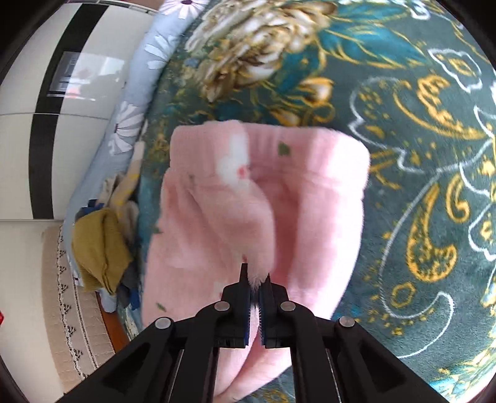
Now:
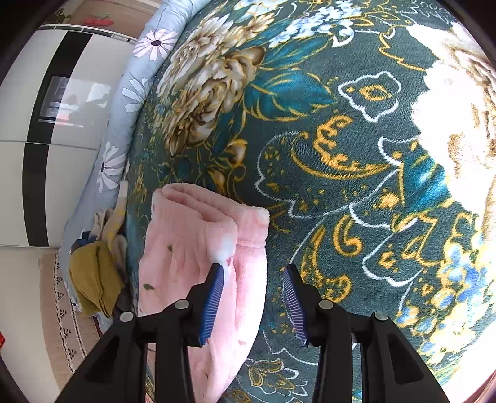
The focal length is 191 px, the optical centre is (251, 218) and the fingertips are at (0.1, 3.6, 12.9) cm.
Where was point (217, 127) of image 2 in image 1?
[282, 67]
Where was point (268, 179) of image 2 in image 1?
[367, 121]
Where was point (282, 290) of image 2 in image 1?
[382, 264]
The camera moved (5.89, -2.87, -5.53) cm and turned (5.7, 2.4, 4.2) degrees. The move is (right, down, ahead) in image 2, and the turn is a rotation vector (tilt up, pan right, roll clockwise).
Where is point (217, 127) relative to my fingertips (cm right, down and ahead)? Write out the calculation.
Same point in image 1: (282, 67)
Lens distortion: too large to triangulate
Estimated depth ≈ 22.3 cm
Right of the camera ≈ -4.3 cm
Down from the camera ≈ -11.6 cm
Offset = (right, down, depth) - fingertips = (-4.3, -11.6, 22.3) - (0.1, 3.6, 12.9) = (-4.4, -15.2, 9.4) cm
Would closing now pinch that exact spot? no
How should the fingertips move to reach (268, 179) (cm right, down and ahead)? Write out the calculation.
Same point in image 1: (367, 121)
Lens distortion: too large to triangulate
Estimated depth ≈ 17.0 cm
Right of the camera = (x - centre x) · depth / focal length = (268 - 251) · 17.0 / 191 = 1.5 cm
Down from the camera = (y - centre y) · depth / focal length = (179 - 218) · 17.0 / 191 = -3.5 cm
Offset = (right, down, depth) - fingertips = (1.5, -3.5, 17.0) - (0.1, 3.6, 12.9) = (1.4, -7.1, 4.1) cm
Would closing now pinch that exact spot? no
